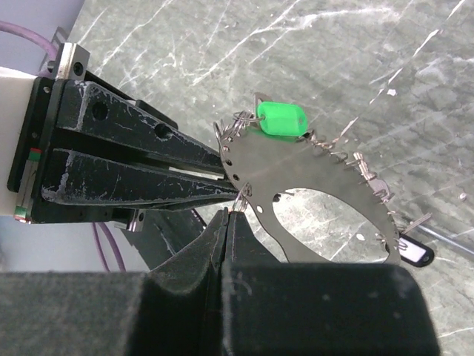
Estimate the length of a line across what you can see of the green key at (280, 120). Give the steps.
Actual span: about 1.6 cm
Opposite edges: (280, 135), (282, 103)
Span in pixels = sqrt((282 - 280)^2 + (135 - 103)^2) = 32 px
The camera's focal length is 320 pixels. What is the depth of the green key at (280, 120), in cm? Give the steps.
Distance from the camera = focal length * actual span / span in pixels = 320 * 1.6 / 32 = 16.0 cm
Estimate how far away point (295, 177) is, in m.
0.17
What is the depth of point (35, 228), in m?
0.64
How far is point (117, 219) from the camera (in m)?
0.18
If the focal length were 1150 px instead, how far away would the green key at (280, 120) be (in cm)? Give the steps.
Distance from the camera = focal length * actual span / span in pixels = 1150 * 1.6 / 32 = 57.5 cm
